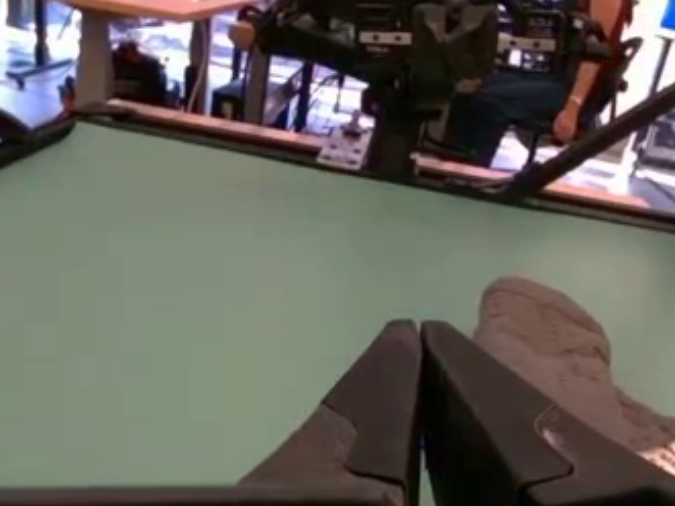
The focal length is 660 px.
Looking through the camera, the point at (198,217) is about 0.641 metres away.
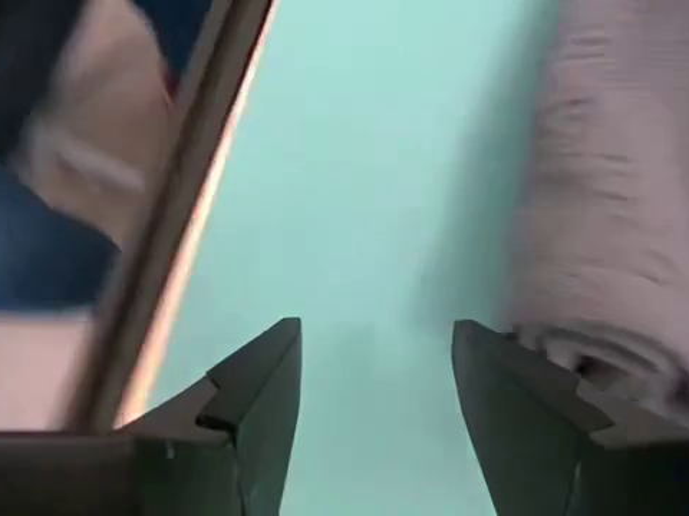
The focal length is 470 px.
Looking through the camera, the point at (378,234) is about 0.178 metres away.
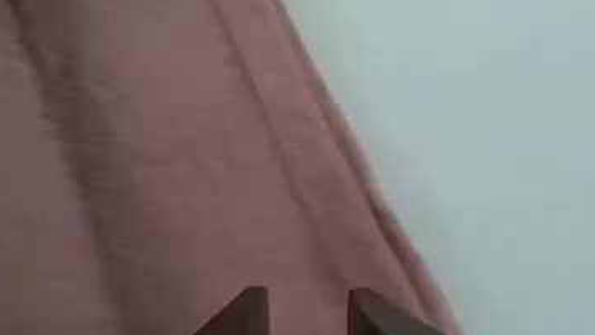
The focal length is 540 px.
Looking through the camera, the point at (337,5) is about 0.205 metres away.
